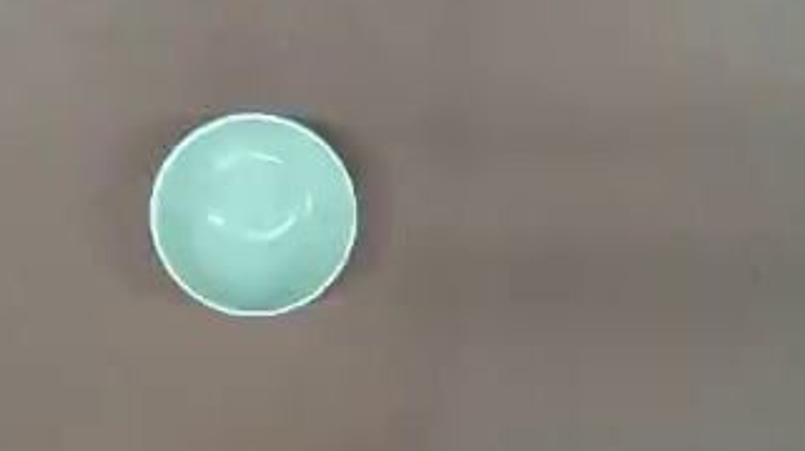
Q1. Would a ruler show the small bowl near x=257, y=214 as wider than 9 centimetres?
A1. yes

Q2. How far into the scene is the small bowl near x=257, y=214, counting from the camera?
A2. About 601 millimetres.

